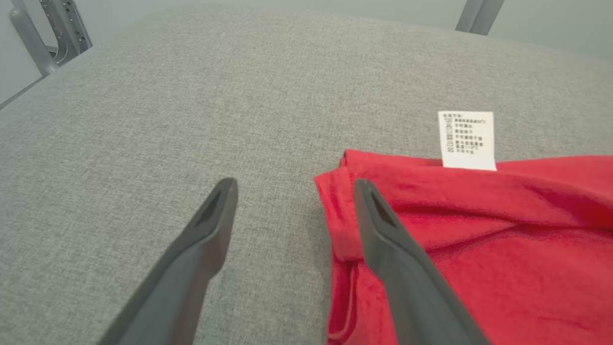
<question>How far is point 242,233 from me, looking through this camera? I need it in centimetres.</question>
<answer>15.0 centimetres</answer>
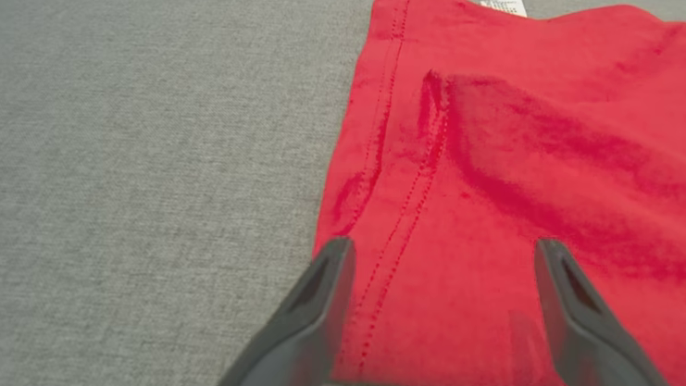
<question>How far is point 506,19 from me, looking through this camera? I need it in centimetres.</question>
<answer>23.7 centimetres</answer>
